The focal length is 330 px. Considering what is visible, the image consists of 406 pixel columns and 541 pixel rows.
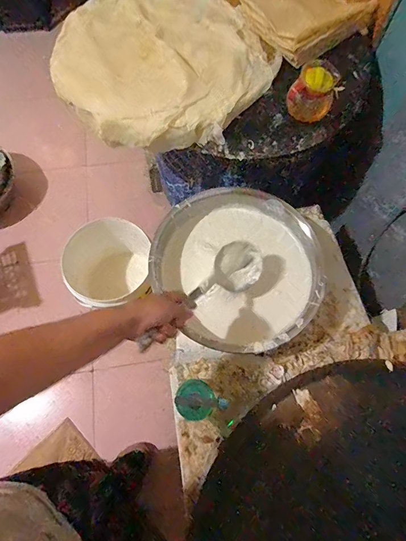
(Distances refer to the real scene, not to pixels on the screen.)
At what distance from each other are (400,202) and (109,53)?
2.655 ft

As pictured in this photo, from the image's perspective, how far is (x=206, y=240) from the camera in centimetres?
80.3

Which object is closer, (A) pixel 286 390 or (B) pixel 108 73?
(A) pixel 286 390

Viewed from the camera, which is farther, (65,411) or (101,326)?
(65,411)

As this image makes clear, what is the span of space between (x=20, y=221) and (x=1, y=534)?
144.8 cm

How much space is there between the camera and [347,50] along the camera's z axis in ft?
2.647

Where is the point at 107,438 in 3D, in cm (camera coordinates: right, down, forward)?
(-36.4, 64.2, 125.6)

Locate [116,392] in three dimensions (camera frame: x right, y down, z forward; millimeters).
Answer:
(-337, 476, 1278)

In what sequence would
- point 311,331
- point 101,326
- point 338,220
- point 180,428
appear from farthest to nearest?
1. point 338,220
2. point 311,331
3. point 180,428
4. point 101,326

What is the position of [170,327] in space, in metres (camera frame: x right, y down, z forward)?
(-0.050, 0.089, 0.513)

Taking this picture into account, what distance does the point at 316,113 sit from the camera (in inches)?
28.83

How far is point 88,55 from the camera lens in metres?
0.786

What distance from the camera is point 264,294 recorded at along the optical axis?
2.537 feet

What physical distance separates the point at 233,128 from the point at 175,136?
0.132m

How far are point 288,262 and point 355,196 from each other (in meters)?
0.406

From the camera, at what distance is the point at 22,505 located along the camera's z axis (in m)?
0.501

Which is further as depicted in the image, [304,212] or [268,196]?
[304,212]

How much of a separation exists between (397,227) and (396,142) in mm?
219

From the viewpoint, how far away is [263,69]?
0.786 meters

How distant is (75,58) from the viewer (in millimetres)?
803

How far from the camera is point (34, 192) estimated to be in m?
1.635

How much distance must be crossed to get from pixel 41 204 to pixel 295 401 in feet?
5.188

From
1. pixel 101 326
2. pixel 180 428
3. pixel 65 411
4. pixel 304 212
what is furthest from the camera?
pixel 65 411
